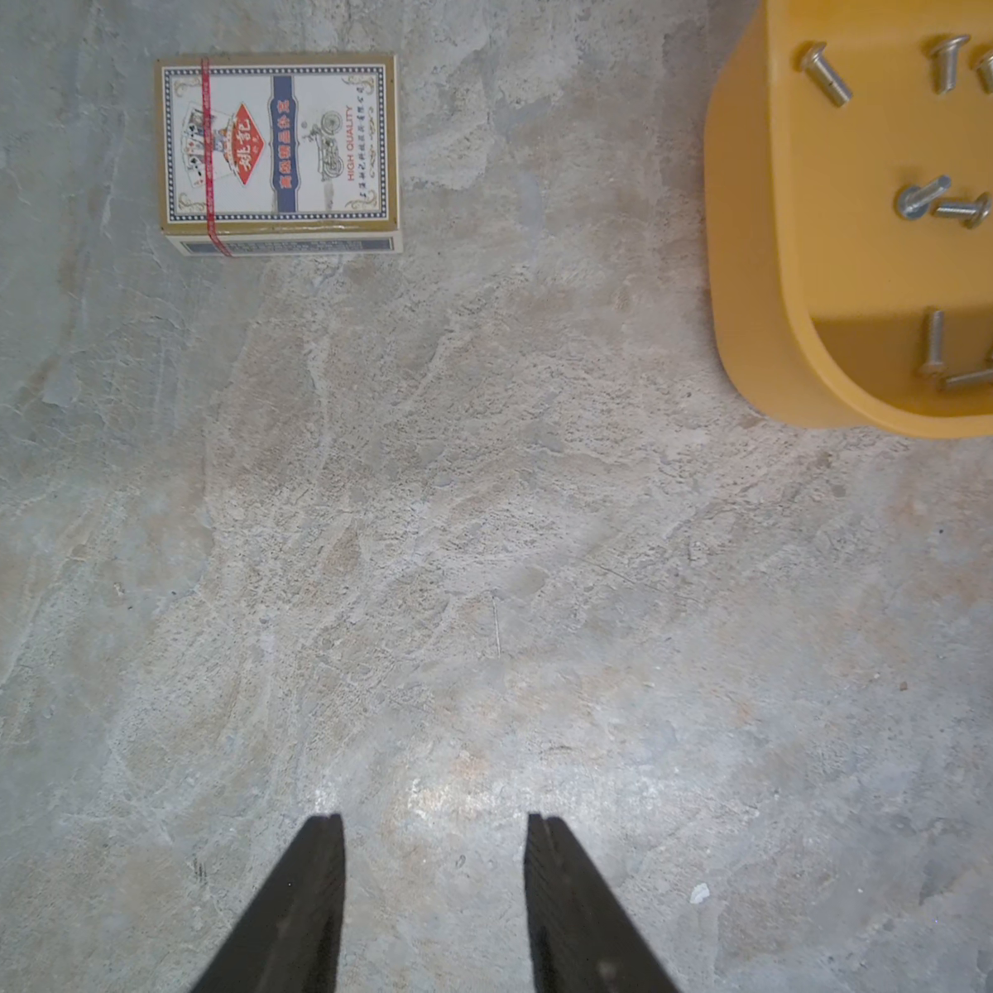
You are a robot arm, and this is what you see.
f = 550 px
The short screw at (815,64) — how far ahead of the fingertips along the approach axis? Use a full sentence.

Projected onto the approach axis, the distance from the fingertips to the short screw at (815,64) comes to 19.7 centimeters.

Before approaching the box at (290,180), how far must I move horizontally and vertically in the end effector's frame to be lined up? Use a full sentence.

Aligning the claw with the box at (290,180) in gripper coordinates takes 5.3 centimeters to the left and 10.0 centimeters up.

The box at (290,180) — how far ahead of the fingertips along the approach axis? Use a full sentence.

Projected onto the approach axis, the distance from the fingertips to the box at (290,180) comes to 16.8 centimeters.

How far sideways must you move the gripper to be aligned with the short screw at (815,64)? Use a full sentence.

Relative to the jaws, the side-to-side position of the short screw at (815,64) is 14.2 centimeters to the right.

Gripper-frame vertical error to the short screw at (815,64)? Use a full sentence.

In the gripper's frame, the short screw at (815,64) sits relative to its pointing line, up or down, at 13.7 centimeters up.

